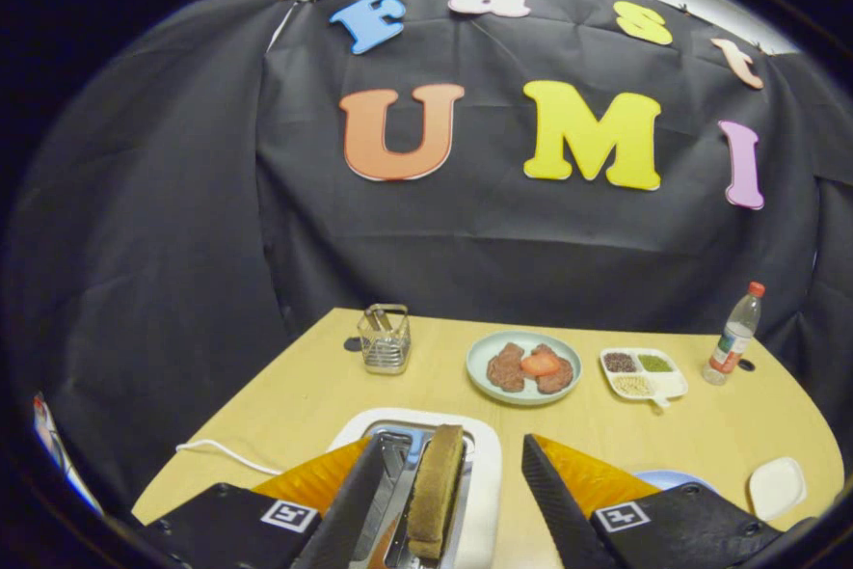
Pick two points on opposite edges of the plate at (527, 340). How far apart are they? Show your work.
Actual span ~ 19.9 cm
Edges: (467, 361), (581, 375)
Apparent span = sqrt((581 - 467)**2 + (375 - 361)**2) = 115 px
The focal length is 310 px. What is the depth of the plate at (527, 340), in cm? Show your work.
Distance = focal length * actual span / apparent span = 310 * 19.9 / 115 = 53.6 cm
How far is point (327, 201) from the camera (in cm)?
71.0
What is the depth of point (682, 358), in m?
0.54
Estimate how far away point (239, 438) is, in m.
0.32
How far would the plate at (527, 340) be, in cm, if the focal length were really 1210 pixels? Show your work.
Distance = focal length * actual span / apparent span = 1210 * 19.9 / 115 = 209.4 cm
